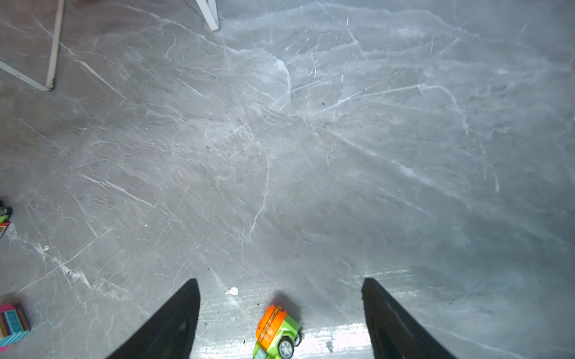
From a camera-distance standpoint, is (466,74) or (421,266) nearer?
(421,266)

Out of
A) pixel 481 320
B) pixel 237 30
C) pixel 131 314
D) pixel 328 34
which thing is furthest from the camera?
pixel 237 30

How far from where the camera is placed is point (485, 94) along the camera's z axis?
22.0 centimetres

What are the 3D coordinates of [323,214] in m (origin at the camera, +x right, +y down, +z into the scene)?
(0.046, 0.041, 0.214)

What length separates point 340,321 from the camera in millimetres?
188

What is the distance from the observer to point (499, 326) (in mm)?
171

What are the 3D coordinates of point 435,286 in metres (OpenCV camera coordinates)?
(0.142, 0.097, 0.184)

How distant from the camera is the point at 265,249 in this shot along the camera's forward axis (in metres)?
0.214

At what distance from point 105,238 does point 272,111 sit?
0.249m

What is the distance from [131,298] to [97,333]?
1.86 inches

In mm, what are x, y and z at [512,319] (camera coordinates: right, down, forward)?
(196, 115, 170)

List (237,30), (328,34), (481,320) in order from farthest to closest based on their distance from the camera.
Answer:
(237,30)
(328,34)
(481,320)

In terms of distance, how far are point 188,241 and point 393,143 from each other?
0.250 m

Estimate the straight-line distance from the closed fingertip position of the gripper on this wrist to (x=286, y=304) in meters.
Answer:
0.126

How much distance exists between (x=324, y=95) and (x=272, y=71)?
78mm

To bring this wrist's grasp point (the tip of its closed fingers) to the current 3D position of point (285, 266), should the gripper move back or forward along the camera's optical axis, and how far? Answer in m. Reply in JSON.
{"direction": "forward", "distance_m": 0.112}

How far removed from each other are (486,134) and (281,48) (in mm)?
254

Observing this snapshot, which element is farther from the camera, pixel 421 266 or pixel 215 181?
pixel 215 181

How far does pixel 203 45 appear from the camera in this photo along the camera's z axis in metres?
0.298

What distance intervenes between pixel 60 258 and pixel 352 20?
467 millimetres

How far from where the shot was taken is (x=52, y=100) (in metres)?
0.316

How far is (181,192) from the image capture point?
0.800 ft

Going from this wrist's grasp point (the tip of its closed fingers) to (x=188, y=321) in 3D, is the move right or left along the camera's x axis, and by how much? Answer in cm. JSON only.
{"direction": "left", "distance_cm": 3.7}

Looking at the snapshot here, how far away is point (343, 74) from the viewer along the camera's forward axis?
0.252 meters

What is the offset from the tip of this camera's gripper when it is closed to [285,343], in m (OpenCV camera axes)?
(0.005, 0.081, 0.071)

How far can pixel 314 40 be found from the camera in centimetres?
27.1
